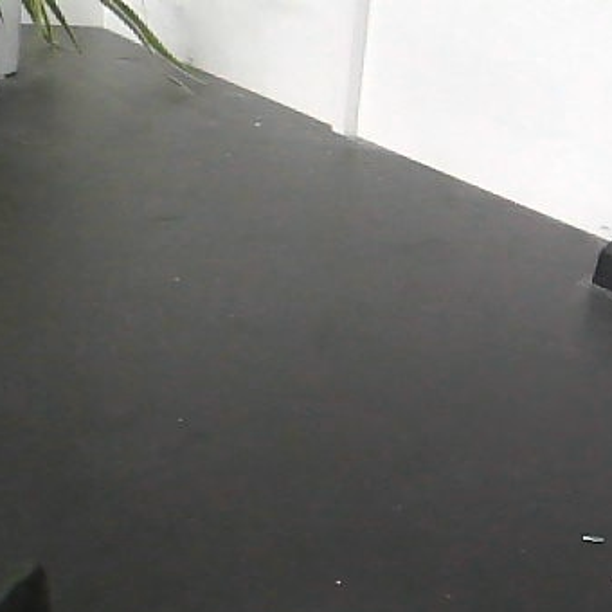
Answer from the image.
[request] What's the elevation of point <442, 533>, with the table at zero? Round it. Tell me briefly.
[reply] Measured up from the table, point <442, 533> is at 0 inches.
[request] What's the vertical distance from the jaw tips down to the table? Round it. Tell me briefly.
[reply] To bring its tips level with the table, the hand must descend 4 inches.
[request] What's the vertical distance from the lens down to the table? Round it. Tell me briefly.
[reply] The lens's height over the table is 8 inches.
